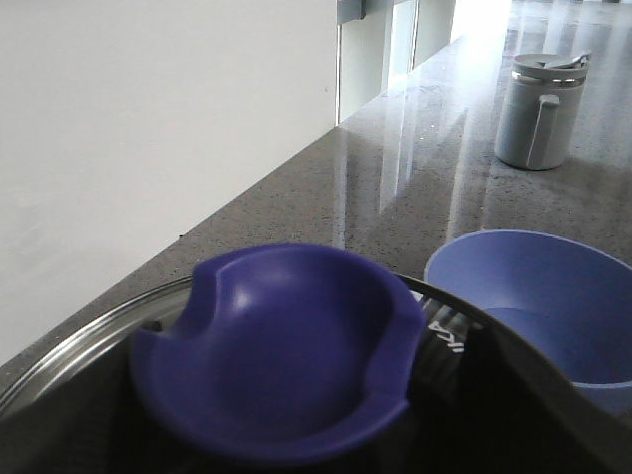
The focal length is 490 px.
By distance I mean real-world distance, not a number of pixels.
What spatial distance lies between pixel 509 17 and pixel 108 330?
1.73 m

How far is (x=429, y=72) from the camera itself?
3.269 feet

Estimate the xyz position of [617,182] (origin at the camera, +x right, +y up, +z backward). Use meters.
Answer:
(0.355, 0.064, -0.583)

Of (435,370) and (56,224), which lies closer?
(435,370)

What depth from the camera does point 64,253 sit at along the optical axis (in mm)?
364

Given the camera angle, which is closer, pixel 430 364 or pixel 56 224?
pixel 430 364

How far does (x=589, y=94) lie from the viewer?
34.31 inches

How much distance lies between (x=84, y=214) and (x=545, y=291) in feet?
1.15

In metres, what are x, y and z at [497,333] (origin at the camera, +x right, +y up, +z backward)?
(0.039, -0.021, -0.108)

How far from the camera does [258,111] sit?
21.51 inches

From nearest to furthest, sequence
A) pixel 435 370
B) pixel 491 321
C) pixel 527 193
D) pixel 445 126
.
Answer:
pixel 435 370 → pixel 491 321 → pixel 527 193 → pixel 445 126

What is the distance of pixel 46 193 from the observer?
1.109 feet

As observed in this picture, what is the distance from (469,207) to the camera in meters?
0.53

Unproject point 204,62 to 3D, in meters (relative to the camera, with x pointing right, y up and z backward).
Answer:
(-0.101, 0.159, -0.447)

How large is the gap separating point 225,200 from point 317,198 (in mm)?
100

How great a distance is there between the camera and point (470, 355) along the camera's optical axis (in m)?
0.11

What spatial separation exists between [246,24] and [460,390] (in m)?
0.46

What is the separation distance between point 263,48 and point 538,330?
1.254ft

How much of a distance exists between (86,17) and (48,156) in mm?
97

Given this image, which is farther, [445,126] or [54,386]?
[445,126]

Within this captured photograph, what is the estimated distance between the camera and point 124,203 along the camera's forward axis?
1.323 ft

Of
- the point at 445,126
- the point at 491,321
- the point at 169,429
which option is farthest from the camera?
the point at 445,126

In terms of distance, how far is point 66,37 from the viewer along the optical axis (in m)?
0.32
